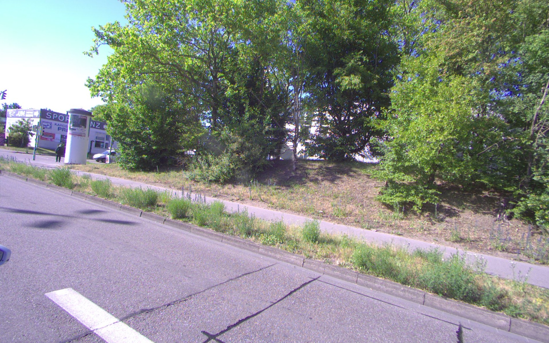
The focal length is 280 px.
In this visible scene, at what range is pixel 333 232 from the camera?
7.62 metres

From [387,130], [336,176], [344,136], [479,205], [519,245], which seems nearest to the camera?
[519,245]

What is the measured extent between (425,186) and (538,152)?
345cm

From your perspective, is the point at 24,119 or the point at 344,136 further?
the point at 24,119

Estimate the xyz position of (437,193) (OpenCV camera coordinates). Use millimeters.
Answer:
(5371, 442, 9400)

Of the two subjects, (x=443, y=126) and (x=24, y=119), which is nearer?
(x=443, y=126)

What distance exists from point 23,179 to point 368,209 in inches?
562

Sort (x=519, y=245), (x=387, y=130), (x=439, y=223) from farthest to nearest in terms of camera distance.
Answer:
1. (x=387, y=130)
2. (x=439, y=223)
3. (x=519, y=245)

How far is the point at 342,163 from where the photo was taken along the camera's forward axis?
15.0 m

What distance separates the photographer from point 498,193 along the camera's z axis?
10.1 m

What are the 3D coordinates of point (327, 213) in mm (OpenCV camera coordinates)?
(1847, 1179, 10024)

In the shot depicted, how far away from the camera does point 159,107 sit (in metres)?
17.9

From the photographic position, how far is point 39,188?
35.2 ft

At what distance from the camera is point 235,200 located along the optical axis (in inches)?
458

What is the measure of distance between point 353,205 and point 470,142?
4211 millimetres

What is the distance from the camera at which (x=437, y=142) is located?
8497 mm

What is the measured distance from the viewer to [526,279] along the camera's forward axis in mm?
5480

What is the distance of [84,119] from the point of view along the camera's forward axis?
2103 centimetres

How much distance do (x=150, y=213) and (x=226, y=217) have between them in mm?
2158

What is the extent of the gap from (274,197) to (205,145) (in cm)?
792

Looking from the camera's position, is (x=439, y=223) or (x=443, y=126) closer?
(x=443, y=126)

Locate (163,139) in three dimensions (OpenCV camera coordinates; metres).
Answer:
(-6.60, -2.28, 16.66)

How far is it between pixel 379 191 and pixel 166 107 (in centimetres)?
1488
